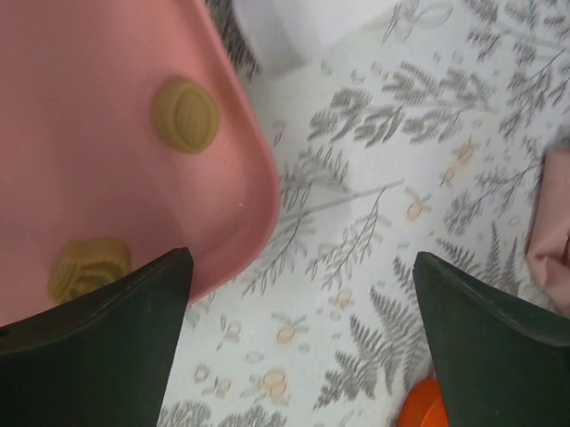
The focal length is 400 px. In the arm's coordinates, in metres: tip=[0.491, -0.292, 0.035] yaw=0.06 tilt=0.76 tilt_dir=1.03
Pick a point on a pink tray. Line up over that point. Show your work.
Pink tray: pixel (46, 168)
Where the gripper would land: (275, 238)
Error right in the image ~ -0.079 m
Error up in the image ~ 0.037 m
Image right, in the arm's axes = (cos(yaw), sin(yaw)) = (cos(0.06), sin(0.06)) = (0.998, 0.060)
Image up, in the arm's axes = (-sin(yaw), cos(yaw)) = (-0.060, 0.998)
Move = error right * image right + error up * image up = -0.079 * (0.998, 0.060) + 0.037 * (-0.060, 0.998) = (-0.081, 0.032) m
New position = tip + move = (0.491, -0.292) + (-0.081, 0.032) = (0.410, -0.260) m
Distance to move = sqrt((-0.081)**2 + 0.032**2) = 0.087 m
Lined up before the move (within 0.02 m)? 0.087 >= 0.02, so no
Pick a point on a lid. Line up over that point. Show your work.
Lid: pixel (276, 54)
Where the gripper would land: (275, 238)
Error right in the image ~ -0.009 m
Error up in the image ~ 0.072 m
Image right, in the arm's axes = (cos(yaw), sin(yaw)) = (cos(0.06), sin(0.06)) = (0.998, 0.060)
Image up, in the arm's axes = (-sin(yaw), cos(yaw)) = (-0.060, 0.998)
Move = error right * image right + error up * image up = -0.009 * (0.998, 0.060) + 0.072 * (-0.060, 0.998) = (-0.013, 0.071) m
New position = tip + move = (0.491, -0.292) + (-0.013, 0.071) = (0.478, -0.221) m
Distance to move = sqrt((-0.013)**2 + 0.071**2) = 0.072 m
Lined up before the move (within 0.02 m)? 0.072 >= 0.02, so no
